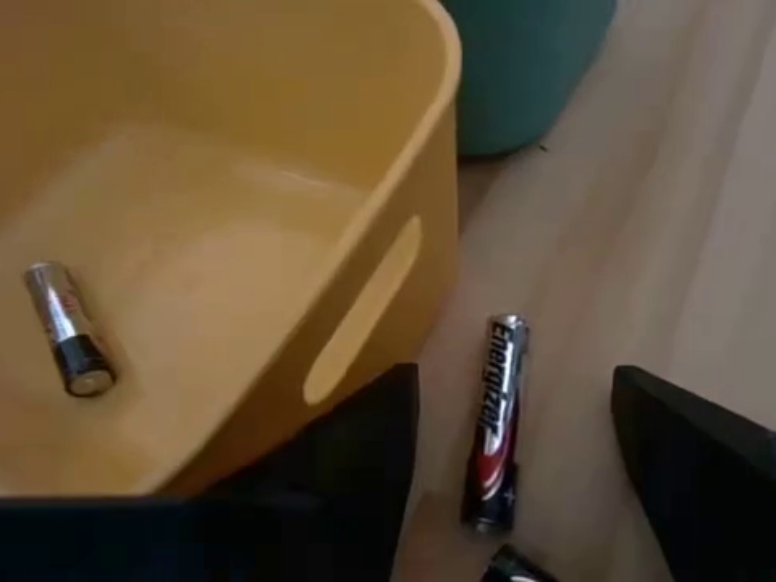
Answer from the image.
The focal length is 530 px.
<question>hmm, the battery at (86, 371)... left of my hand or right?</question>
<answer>Left.</answer>
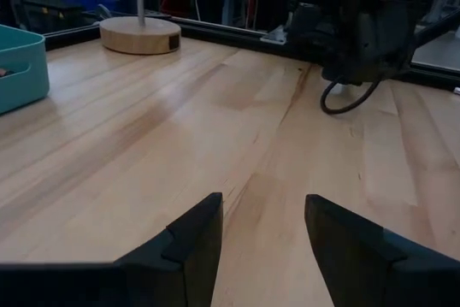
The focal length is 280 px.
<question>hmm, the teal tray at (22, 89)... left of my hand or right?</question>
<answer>Left.</answer>
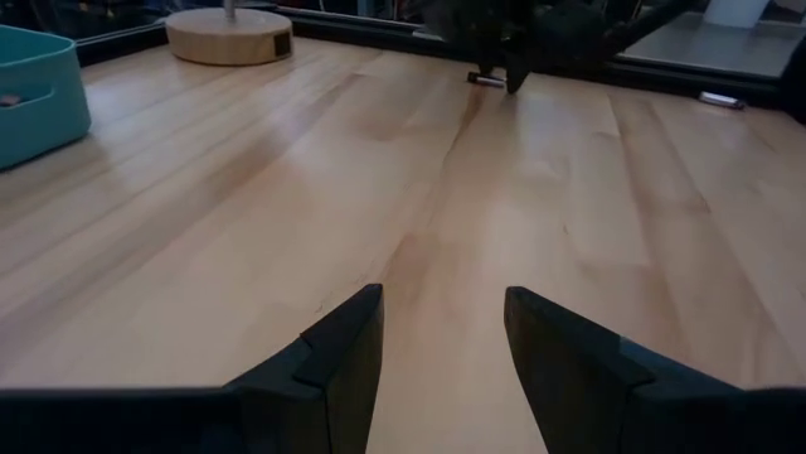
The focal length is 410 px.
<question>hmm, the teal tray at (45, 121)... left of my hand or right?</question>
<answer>Left.</answer>
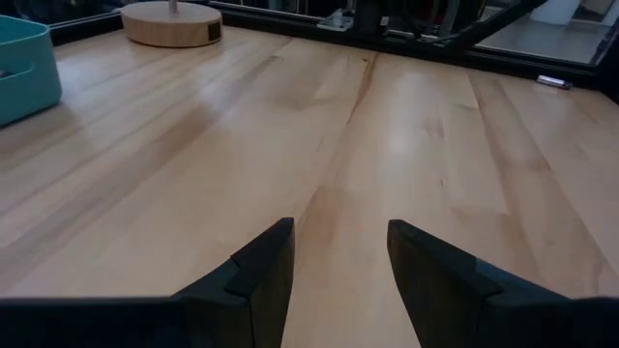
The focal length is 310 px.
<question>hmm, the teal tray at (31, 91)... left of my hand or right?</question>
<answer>Left.</answer>
